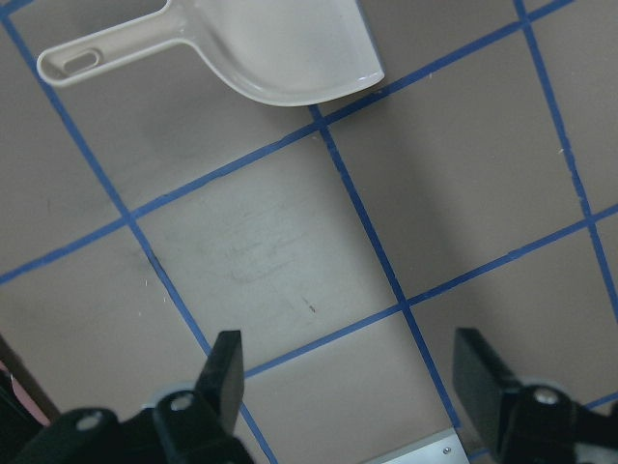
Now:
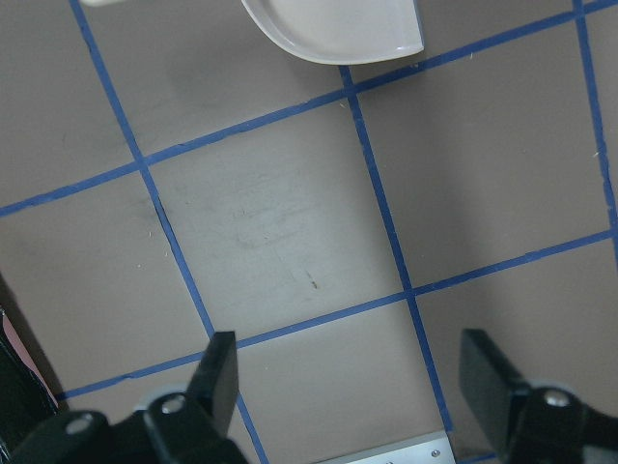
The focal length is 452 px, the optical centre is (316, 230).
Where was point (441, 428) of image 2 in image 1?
[450, 426]
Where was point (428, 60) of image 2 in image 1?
[390, 85]
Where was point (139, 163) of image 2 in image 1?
[126, 218]
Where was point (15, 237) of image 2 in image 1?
[15, 304]
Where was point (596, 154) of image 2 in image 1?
[561, 150]
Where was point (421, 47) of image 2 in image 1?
[382, 75]
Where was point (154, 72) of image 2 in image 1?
[130, 129]
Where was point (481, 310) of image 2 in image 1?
[473, 311]
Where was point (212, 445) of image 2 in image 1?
on the gripper
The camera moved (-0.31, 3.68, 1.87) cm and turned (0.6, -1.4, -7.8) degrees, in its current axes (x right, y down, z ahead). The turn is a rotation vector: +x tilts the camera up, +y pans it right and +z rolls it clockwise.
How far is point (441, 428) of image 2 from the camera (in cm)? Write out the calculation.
In image 1: (450, 426)
Lens distortion: small
With the camera's turn undone = (450, 426) rotated by (-0.6, 1.4, 7.8) degrees = (434, 450)
Disparity in y = 450 - 428 = 22 px
Pixels from centre = 450 - 230 = 220 px
Depth = (focal length * move down - pixels from centre * move ahead) / disparity = (452 * 3.68 - 220 * 1.87) / 22 = (1663.36 - 411.4) / 22 = 1251.96 / 22 = 56.9 cm
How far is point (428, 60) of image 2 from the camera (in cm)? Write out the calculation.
In image 1: (390, 85)
Lens distortion: small
With the camera's turn undone = (390, 85) rotated by (-0.6, 1.4, 7.8) degrees = (420, 102)
Disparity in y = 102 - 60 = 42 px
Pixels from centre = 102 - 230 = -128 px
Depth = (focal length * move down - pixels from centre * move ahead) / disparity = (452 * 3.68 - (-128) * 1.87) / 42 = (1663.36 - (-239.36)) / 42 = 1902.72 / 42 = 45.3 cm
